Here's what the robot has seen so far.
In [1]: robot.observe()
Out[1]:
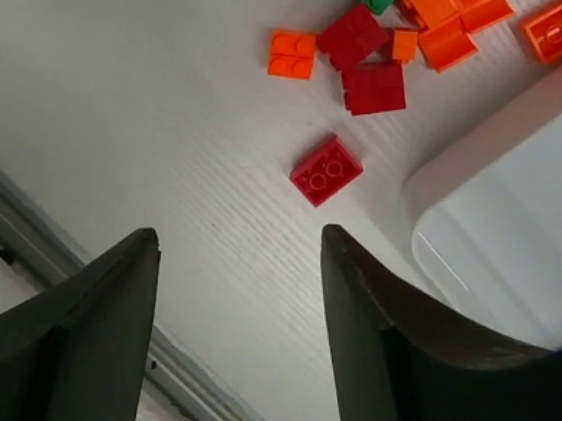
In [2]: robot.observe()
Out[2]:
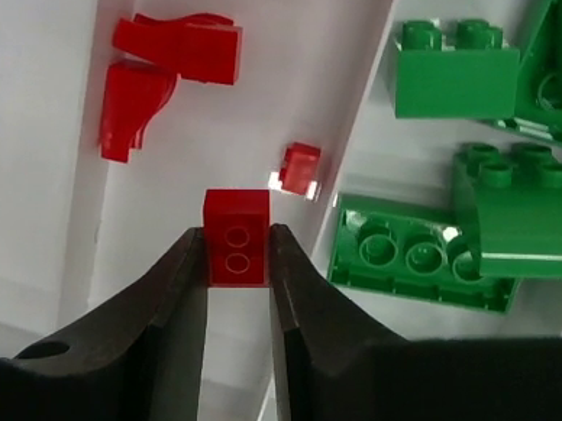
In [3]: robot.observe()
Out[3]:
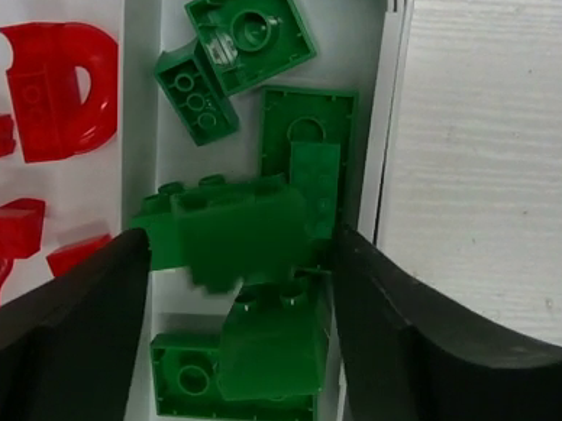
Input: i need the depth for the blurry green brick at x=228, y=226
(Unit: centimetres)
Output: 17.5 centimeters
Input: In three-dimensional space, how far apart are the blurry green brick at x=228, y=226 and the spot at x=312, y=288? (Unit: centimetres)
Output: 4.2 centimeters
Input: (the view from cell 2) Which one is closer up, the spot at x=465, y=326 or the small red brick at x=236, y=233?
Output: the small red brick at x=236, y=233
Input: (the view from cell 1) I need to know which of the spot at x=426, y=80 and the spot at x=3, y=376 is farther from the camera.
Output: the spot at x=426, y=80
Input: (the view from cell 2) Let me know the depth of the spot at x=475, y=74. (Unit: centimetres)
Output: 15.1 centimeters
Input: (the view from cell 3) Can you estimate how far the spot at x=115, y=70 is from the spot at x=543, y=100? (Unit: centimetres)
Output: 15.1 centimeters
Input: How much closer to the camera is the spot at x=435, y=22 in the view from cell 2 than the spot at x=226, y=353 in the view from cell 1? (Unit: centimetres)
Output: 9.1 centimeters
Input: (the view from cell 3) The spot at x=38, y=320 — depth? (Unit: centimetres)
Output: 8.6 centimeters
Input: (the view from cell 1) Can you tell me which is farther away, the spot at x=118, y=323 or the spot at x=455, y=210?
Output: the spot at x=455, y=210
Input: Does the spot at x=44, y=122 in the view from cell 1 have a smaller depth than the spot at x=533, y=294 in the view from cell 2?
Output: no
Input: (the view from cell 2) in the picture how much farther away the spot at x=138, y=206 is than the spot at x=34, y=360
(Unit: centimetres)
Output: 14.7 centimeters
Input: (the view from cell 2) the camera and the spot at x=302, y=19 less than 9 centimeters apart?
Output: no
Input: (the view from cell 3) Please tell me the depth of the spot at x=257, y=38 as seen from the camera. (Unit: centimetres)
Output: 17.9 centimeters
